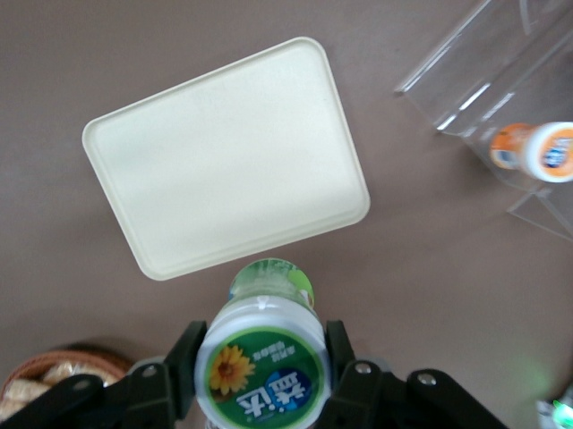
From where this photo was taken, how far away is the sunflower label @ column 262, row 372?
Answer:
127 mm
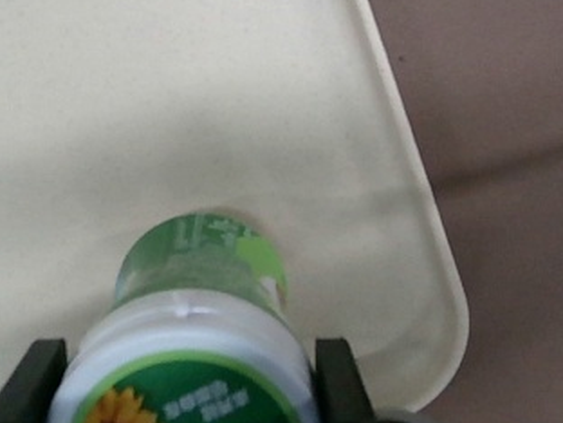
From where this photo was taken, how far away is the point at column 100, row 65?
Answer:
213 mm
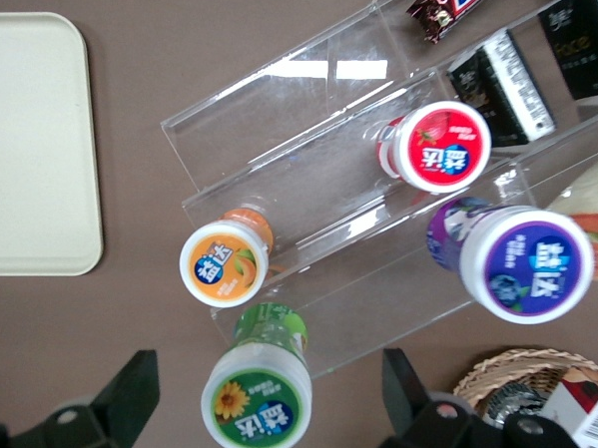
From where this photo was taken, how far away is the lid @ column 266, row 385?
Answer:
187 mm
